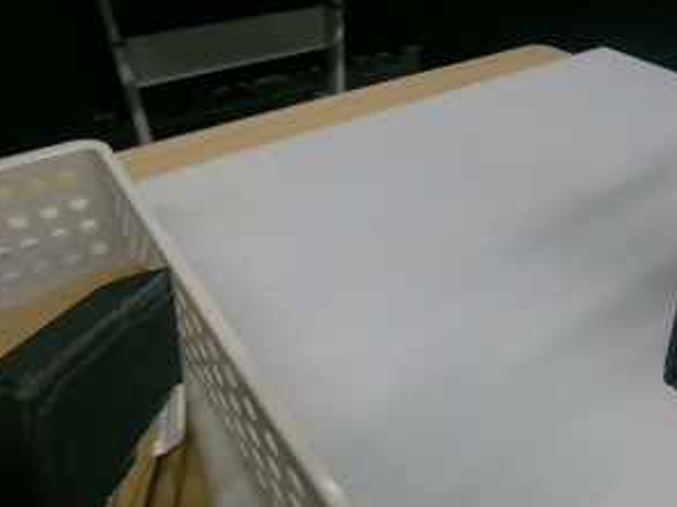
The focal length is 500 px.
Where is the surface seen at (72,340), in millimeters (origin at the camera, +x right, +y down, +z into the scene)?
(-33, 11, 64)

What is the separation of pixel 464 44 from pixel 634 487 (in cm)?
158.0

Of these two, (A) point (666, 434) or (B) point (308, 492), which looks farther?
(A) point (666, 434)

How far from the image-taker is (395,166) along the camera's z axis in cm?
41.2

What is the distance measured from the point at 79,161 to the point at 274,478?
199 millimetres

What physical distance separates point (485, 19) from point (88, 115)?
1.153 meters

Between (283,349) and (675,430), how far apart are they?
20.1 centimetres

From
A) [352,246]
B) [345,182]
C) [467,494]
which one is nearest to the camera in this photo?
[467,494]

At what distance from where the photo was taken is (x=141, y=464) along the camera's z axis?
19.7 cm

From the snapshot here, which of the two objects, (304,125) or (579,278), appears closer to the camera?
(579,278)

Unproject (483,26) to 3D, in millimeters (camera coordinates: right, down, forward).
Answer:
(442, -693, 1486)

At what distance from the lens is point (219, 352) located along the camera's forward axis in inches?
6.98

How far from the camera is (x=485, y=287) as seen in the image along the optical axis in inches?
11.97

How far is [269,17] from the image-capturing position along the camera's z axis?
171.3cm

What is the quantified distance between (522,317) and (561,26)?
1266mm

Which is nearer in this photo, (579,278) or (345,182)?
(579,278)

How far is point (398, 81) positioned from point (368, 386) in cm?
44.4

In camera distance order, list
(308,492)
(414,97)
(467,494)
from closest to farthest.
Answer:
(308,492) → (467,494) → (414,97)

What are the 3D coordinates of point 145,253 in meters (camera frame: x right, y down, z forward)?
(-0.093, 0.000, 0.251)

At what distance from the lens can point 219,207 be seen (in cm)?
37.4

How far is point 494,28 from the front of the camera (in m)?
1.455

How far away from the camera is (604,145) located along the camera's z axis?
0.433 metres

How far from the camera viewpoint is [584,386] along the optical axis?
248 millimetres
